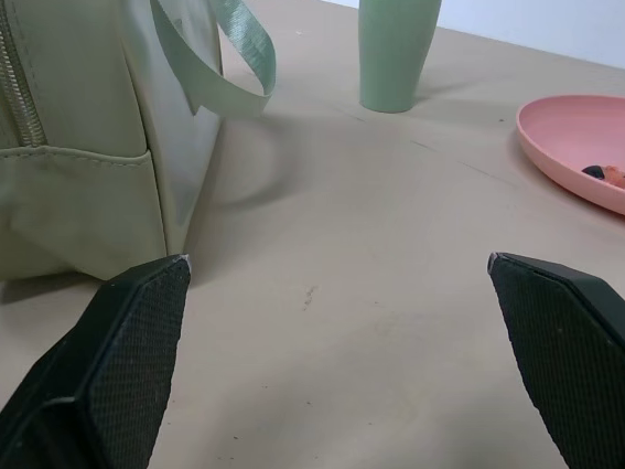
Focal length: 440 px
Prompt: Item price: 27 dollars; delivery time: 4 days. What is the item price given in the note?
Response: 27 dollars

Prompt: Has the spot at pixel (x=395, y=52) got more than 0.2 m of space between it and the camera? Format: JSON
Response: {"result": true}

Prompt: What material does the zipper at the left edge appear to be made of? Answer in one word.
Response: metal

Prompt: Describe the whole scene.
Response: Two dark gripper fingers reach in from the lower corners over a pale tabletop dotted with small specks. A light green bag with a strap stands on the left, and a green cup or vase stands at the back. On the right, a pink dish holding small dark and orange-pink items is cut off by the edge of the photo.

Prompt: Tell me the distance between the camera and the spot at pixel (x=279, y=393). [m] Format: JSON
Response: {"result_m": 0.164}

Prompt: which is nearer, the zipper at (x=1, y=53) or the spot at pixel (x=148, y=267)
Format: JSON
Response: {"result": "spot at pixel (x=148, y=267)"}

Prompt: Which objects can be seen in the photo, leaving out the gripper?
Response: bag, green cup or vase, pink plate

